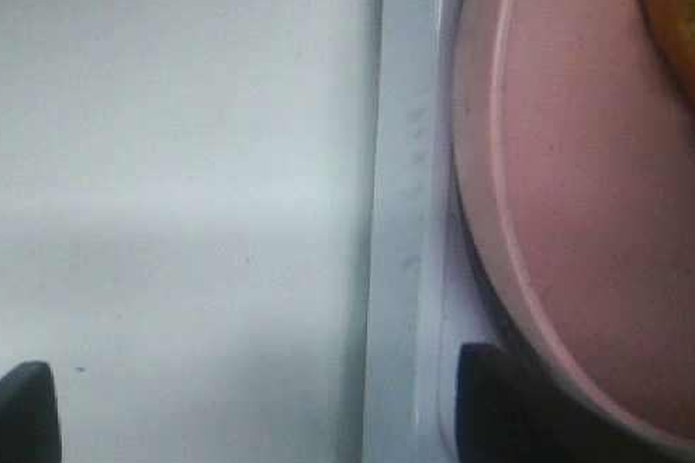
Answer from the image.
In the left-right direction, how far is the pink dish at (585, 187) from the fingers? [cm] right 9.8
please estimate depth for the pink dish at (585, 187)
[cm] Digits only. 20.3
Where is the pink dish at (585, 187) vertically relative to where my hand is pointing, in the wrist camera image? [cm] up 0.8
